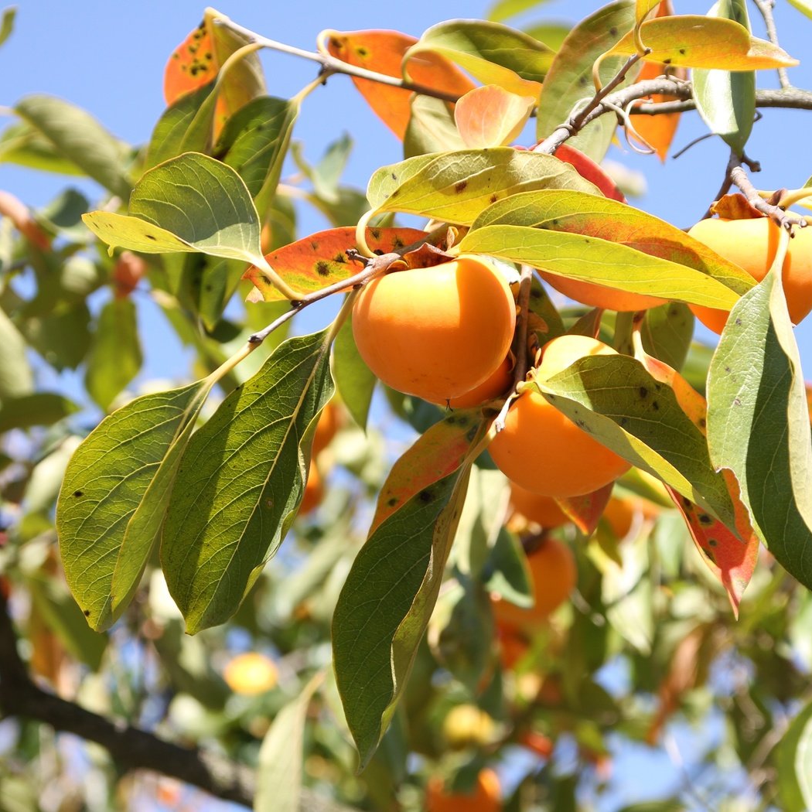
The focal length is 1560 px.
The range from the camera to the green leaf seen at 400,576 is 24.8 inches.
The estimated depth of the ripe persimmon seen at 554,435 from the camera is 24.2 inches.
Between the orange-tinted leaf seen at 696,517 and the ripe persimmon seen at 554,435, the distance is 2.6 inches.
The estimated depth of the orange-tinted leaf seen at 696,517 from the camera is 24.6 inches.
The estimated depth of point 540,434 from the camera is 24.2 inches.
